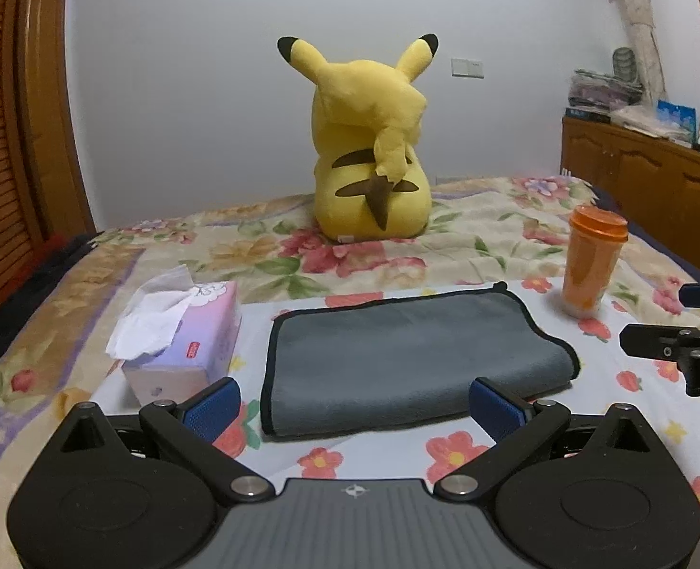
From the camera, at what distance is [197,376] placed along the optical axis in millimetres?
283

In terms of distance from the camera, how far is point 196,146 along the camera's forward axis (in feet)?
4.77

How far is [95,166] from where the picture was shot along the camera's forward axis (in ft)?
4.58

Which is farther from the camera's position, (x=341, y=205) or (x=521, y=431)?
(x=341, y=205)

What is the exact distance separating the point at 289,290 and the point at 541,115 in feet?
5.71

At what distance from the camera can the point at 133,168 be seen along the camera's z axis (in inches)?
56.93

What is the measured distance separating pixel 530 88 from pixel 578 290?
1.61m

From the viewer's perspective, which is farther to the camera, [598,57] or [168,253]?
[598,57]

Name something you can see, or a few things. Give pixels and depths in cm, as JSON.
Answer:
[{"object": "yellow plush", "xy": [373, 159], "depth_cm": 60.9}, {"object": "tissue box", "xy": [182, 345], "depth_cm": 29.6}, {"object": "orange cup", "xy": [592, 264], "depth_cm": 35.5}, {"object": "grey towel", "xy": [402, 350], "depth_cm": 34.7}, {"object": "bed", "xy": [473, 226], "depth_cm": 70.7}]

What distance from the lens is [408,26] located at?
1.29 metres

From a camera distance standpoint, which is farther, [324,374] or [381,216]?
[381,216]

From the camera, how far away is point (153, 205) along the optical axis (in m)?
1.55

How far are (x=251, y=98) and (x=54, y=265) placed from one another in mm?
1154

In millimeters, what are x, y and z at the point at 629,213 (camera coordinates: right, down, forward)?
(1243, -335, 1200)

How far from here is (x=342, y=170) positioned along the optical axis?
24.90 inches

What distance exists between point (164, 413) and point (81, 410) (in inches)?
1.06

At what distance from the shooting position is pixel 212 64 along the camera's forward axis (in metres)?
1.28

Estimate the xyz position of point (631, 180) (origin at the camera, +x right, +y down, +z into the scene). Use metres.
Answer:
(1.230, -0.474, 1.147)
